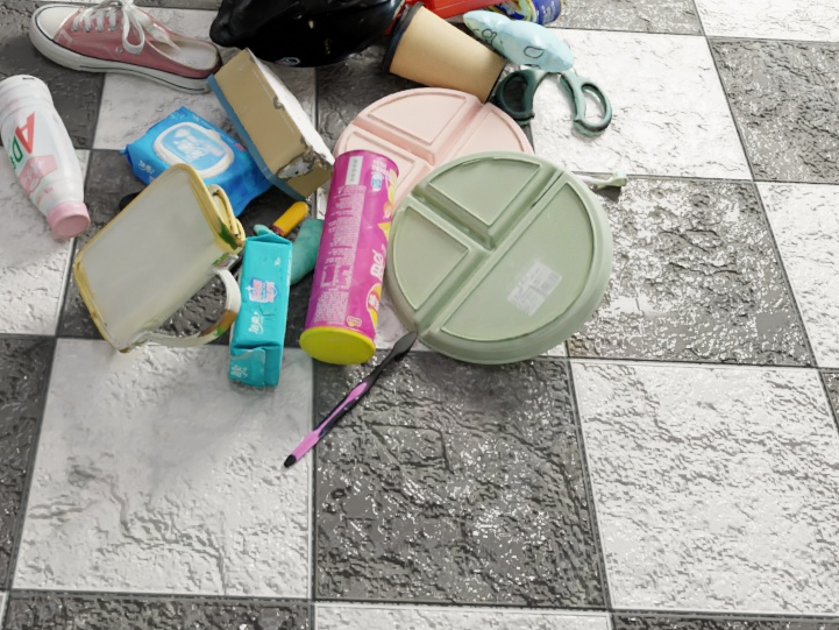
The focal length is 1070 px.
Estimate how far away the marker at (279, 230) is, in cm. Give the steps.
Edges: (293, 203), (292, 283)
True span parallel to the image plane ≈ 8.4 cm
Span in pixels = √((293 − 292)² + (283 − 203)²) = 80 px
Depth = focal length × true span / span in pixels = 1070 × 8.4 / 80 = 112.3 cm
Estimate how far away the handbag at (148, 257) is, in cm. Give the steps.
Edges: (177, 163), (177, 347)
True span parallel to the image plane ≈ 17.2 cm
Span in pixels = 347 − 163 = 184 px
Depth = focal length × true span / span in pixels = 1070 × 17.2 / 184 = 100.0 cm
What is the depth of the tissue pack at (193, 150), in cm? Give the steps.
Edges: (145, 132), (252, 201)
True span parallel to the image plane ≈ 13.6 cm
Span in pixels = √((252 − 145)² + (201 − 132)²) = 127 px
Depth = focal length × true span / span in pixels = 1070 × 13.6 / 127 = 114.6 cm
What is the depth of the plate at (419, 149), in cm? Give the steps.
Edges: (334, 152), (532, 146)
True span parallel to the image plane ≈ 21.6 cm
Span in pixels = √((532 − 334)² + (152 − 146)²) = 198 px
Depth = focal length × true span / span in pixels = 1070 × 21.6 / 198 = 116.7 cm
